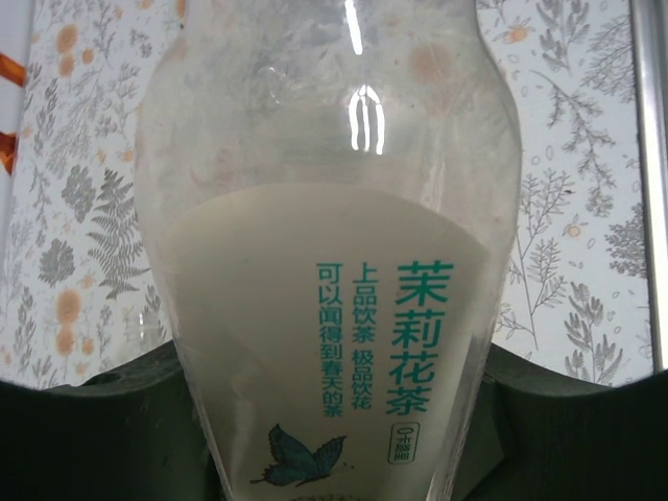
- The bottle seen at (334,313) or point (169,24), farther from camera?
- The farther one is point (169,24).
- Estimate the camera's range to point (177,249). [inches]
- Somewhere near 2.5 inches.
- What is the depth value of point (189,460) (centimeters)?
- Roughly 7.9 centimeters from the viewpoint.
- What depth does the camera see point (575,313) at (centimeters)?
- Roughly 30.0 centimeters.
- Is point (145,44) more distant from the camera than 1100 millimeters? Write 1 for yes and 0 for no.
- 0
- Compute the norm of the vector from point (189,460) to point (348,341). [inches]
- Straight line: 1.7 inches.
